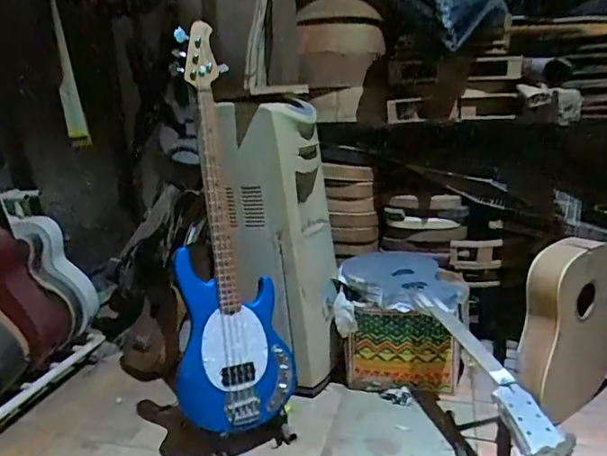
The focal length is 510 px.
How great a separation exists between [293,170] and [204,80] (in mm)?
355

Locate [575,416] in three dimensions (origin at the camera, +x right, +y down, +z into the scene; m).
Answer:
(0.765, 0.530, 1.431)

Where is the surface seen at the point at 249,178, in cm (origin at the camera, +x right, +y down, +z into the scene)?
(-15.2, -13.7, 141.7)

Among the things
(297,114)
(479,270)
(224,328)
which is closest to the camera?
(224,328)

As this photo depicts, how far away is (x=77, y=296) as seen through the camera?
5.846 feet

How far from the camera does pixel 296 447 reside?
1407 mm

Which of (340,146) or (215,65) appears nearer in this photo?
(215,65)

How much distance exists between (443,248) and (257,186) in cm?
74.5

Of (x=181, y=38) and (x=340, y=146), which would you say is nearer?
(x=181, y=38)

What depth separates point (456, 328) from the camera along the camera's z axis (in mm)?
1304

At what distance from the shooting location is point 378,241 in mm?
1853

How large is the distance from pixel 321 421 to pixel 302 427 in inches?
2.74

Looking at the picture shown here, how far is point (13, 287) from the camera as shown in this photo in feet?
5.149

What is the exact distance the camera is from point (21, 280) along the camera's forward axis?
5.253ft

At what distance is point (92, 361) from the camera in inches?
74.33

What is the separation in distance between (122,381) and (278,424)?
2.052 ft

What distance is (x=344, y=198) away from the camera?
1858 mm

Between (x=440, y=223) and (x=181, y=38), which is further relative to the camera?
(x=440, y=223)

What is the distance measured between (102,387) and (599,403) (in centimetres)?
157.0

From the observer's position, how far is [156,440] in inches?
57.08

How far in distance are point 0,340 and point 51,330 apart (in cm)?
17.9

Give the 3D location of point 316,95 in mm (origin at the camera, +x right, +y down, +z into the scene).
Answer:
(44, -443, 1699)

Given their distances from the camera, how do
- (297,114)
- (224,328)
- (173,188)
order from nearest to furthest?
(224,328), (297,114), (173,188)
